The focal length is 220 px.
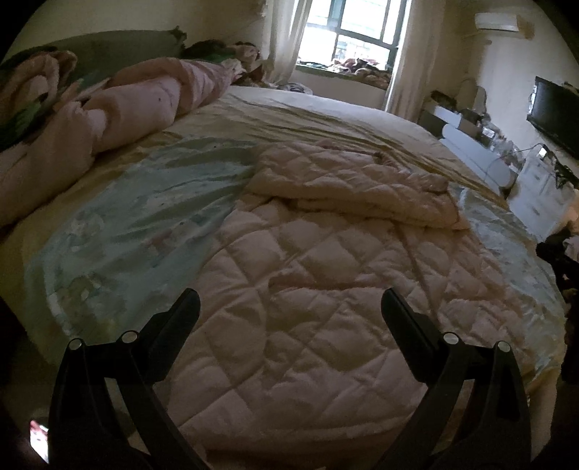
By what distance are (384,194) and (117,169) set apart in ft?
2.066

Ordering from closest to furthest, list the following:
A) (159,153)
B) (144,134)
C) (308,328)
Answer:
1. (308,328)
2. (159,153)
3. (144,134)

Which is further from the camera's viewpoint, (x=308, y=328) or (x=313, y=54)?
(x=313, y=54)

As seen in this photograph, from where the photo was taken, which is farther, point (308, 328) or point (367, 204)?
point (367, 204)

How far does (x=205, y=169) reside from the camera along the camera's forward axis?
490 millimetres

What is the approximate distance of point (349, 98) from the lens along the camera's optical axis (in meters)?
2.380

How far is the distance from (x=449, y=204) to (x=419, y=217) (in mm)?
88

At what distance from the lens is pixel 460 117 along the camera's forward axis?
1513mm

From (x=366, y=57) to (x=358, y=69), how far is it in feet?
2.015

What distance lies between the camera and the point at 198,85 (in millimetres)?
758

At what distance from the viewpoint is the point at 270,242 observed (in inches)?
11.15

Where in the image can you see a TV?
[554, 116]

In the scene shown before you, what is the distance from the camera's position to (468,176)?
751 mm

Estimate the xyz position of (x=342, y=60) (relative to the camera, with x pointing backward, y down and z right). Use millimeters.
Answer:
(-2343, -2345, 744)

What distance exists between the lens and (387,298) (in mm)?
101

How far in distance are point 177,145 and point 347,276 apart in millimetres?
573

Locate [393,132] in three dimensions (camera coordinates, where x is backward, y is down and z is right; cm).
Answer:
(-97.3, -50.1, 54.0)

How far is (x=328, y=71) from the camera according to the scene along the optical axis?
219.9cm

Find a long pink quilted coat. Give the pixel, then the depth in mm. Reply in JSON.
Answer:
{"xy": [308, 289], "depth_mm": 234}
